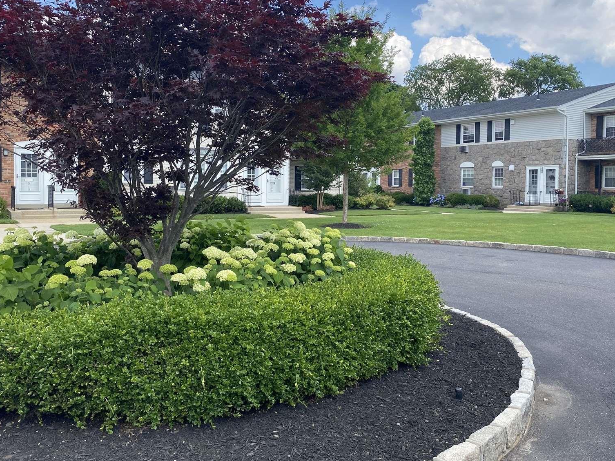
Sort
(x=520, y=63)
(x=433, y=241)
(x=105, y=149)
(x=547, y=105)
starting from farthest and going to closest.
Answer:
(x=520, y=63), (x=547, y=105), (x=433, y=241), (x=105, y=149)

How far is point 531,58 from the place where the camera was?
52279 millimetres

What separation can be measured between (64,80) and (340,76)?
2461 millimetres

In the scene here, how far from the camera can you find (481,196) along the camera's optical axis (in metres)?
32.5

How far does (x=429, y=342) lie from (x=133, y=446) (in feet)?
8.12

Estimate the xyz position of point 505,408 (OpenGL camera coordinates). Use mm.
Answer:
(1372, -1234, -3648)

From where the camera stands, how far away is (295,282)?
16.4 ft

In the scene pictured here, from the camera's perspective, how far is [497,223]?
19711 millimetres

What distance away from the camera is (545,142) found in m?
30.1

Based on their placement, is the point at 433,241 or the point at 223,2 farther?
the point at 433,241

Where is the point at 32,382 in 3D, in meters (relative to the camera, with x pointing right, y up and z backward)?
(-1.65, -0.91, -3.31)

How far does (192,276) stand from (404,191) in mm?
34627

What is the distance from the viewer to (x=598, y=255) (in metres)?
11.8

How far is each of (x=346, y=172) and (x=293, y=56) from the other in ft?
42.5

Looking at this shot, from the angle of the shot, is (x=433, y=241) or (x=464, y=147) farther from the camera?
(x=464, y=147)

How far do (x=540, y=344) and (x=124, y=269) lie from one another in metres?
4.41

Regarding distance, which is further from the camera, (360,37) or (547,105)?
(547,105)

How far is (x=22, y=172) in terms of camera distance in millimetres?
22154

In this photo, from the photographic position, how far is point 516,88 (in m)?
55.1

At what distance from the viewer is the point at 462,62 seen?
5598 cm

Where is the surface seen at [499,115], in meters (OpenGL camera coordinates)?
(12.04, 7.20, -32.34)

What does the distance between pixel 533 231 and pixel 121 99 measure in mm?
15037

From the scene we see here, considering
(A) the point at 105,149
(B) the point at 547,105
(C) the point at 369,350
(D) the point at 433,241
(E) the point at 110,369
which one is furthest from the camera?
(B) the point at 547,105
